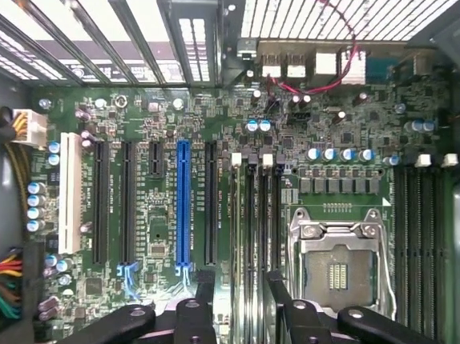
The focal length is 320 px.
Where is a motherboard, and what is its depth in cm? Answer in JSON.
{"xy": [243, 182], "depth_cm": 23.8}
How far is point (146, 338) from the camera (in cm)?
8.9
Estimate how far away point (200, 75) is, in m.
0.218
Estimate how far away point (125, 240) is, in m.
0.231
